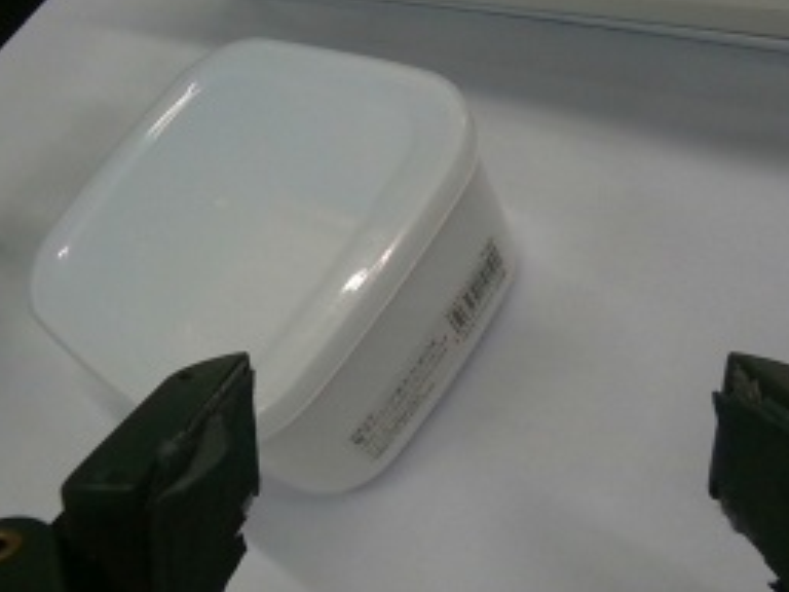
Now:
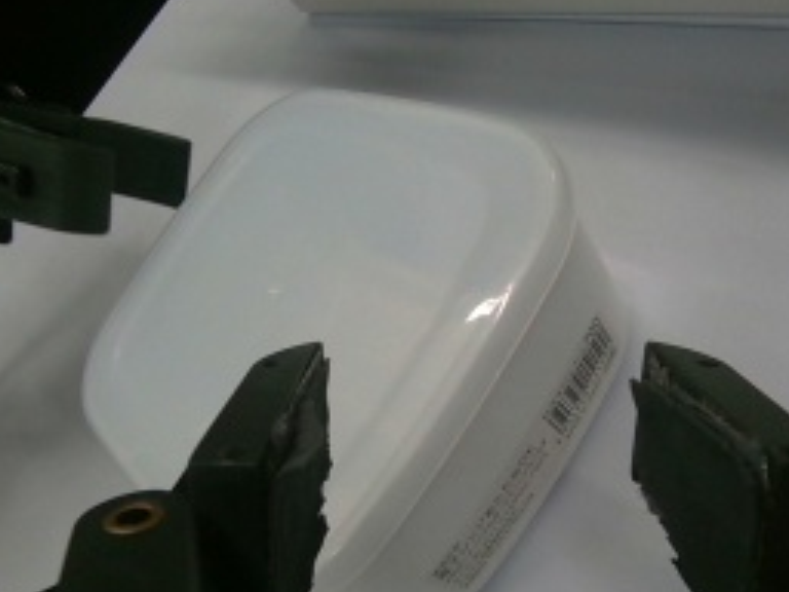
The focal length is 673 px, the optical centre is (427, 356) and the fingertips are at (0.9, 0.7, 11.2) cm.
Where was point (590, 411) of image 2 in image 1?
[485, 317]
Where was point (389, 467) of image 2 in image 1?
[306, 353]
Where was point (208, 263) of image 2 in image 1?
[152, 182]
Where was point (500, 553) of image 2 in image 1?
[408, 431]
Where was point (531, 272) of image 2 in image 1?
[436, 196]
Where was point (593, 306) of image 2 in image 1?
[488, 230]
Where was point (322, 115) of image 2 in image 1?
[260, 63]
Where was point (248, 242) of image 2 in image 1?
[191, 165]
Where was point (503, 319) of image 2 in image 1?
[407, 237]
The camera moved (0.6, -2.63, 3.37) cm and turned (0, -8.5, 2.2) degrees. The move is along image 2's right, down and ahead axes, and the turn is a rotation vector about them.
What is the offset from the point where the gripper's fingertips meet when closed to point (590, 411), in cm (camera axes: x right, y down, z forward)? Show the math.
Match in image 1: (485, 317)
Lens distortion: small
With the camera's turn undone = (485, 317) rotated by (0, 8.5, -2.2) degrees = (586, 312)
Shift in y = 312 - 411 = -99 px
Pixels from centre = 312 - 356 = -44 px
Depth = (focal length * move down - pixels from centre * move ahead) / shift = (673 * (-2.63) - (-44) * 3.37) / (-99) = (-1769.99 - (-148.28)) / (-99) = -1621.71 / (-99) = 16.4 cm
Right of the camera = (x - centre x) * depth / focal length = (590 - 427) * 16.4 / 673 = 4.0 cm
Down from the camera = (y - centre y) * depth / focal length = (411 - 356) * 16.4 / 673 = 1.3 cm
Offset = (right, down, depth) - fingertips = (4.0, 1.3, 16.4) - (0.9, 0.7, 11.2) = (3.1, 0.6, 5.2) cm
Between the fingers? no
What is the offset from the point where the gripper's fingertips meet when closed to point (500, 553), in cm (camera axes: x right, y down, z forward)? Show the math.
Match in image 1: (408, 431)
Lens distortion: small
With the camera's turn undone = (408, 431) rotated by (0, 8.5, -2.2) degrees = (511, 430)
Shift in y = 430 - 553 = -123 px
Pixels from centre = 430 - 356 = 74 px
Depth = (focal length * move down - pixels from centre * move ahead) / shift = (673 * (-2.63) - 74 * 3.37) / (-123) = (-1769.99 - 249.38) / (-123) = -2019.37 / (-123) = 16.4 cm
Right of the camera = (x - centre x) * depth / focal length = (500 - 427) * 16.4 / 673 = 1.8 cm
Down from the camera = (y - centre y) * depth / focal length = (553 - 356) * 16.4 / 673 = 4.8 cm
Offset = (right, down, depth) - fingertips = (1.8, 4.8, 16.4) - (0.9, 0.7, 11.2) = (0.9, 4.1, 5.2) cm
Between the fingers? no
